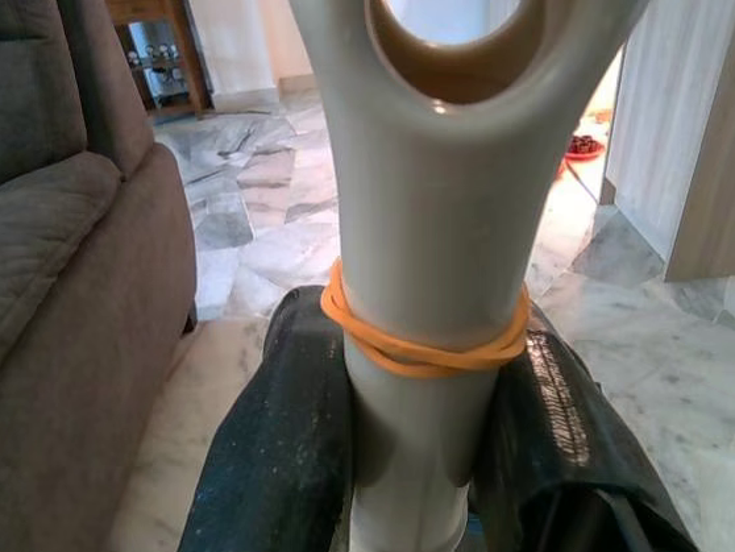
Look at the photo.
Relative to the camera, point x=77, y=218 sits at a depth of 850 mm.
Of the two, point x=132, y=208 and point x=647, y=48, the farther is point x=647, y=48.
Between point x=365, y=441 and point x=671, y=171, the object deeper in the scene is point x=671, y=171.
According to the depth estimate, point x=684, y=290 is 1316 mm from the camera.
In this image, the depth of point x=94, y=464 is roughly 810 mm.
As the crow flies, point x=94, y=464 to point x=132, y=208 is 443 mm.
